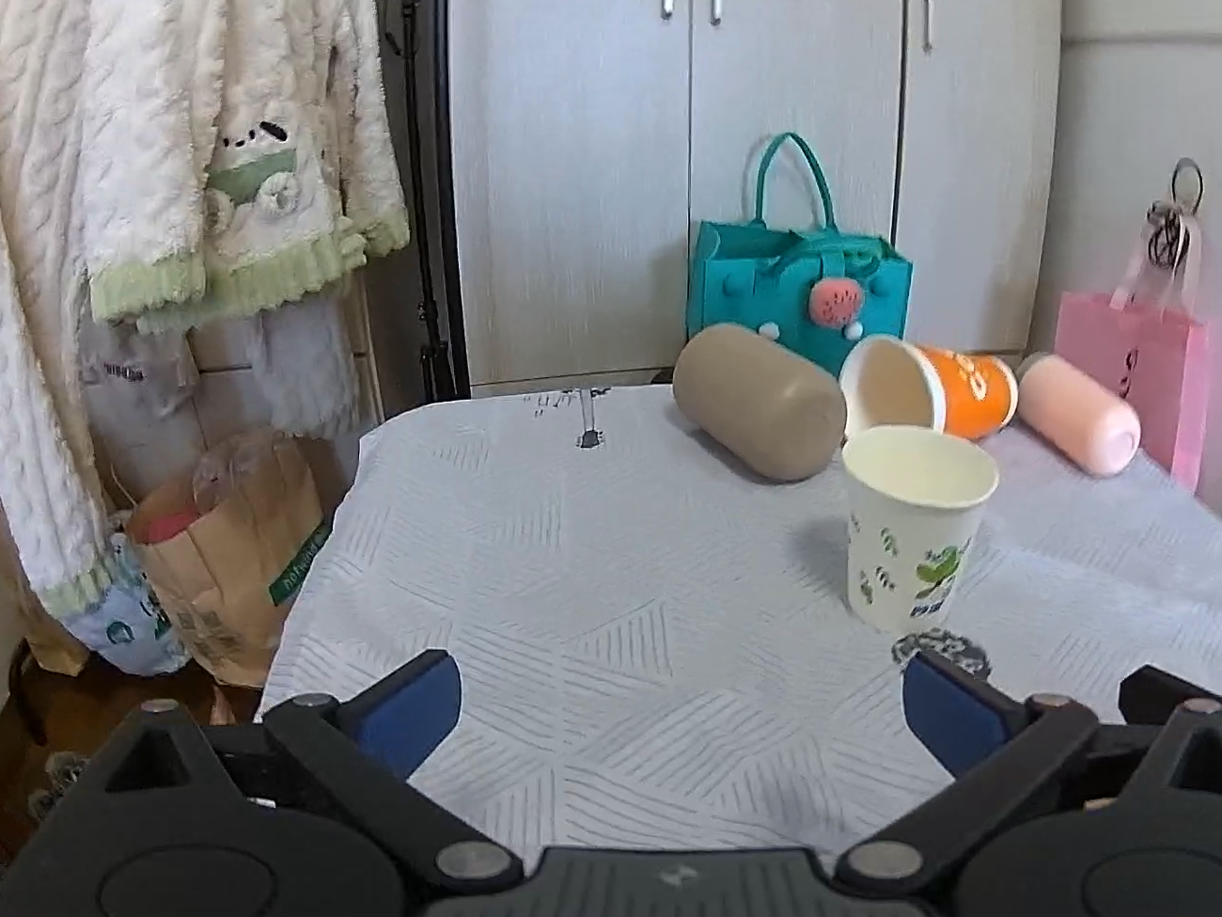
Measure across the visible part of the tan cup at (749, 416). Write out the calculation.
Physical span ≈ 7.6 cm
Endpoints: (728, 453), (789, 351)
Span in pixels = sqrt((789 - 728)^2 + (453 - 351)^2) = 119 px
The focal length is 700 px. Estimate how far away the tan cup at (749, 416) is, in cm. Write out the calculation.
Depth = focal length * physical span / span in pixels = 700 * 7.6 / 119 = 44.7 cm
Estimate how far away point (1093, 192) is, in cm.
102.6
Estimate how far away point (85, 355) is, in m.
0.915
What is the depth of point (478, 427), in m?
0.493
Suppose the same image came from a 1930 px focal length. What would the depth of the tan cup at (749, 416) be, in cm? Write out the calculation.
Depth = focal length * physical span / span in pixels = 1930 * 7.6 / 119 = 123.3 cm
